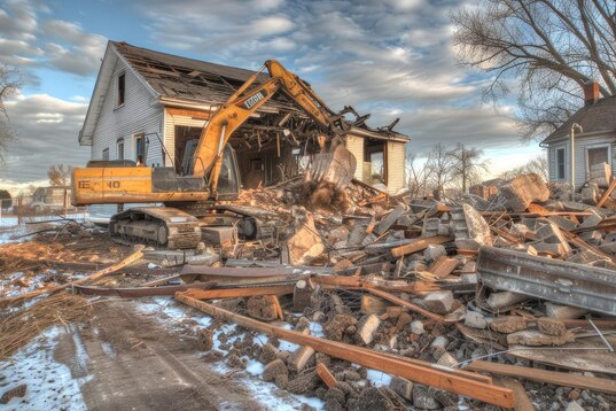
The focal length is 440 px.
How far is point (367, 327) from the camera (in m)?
4.10
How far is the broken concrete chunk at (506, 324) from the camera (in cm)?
366.1
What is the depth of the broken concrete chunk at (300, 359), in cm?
371.8
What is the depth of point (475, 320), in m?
3.88
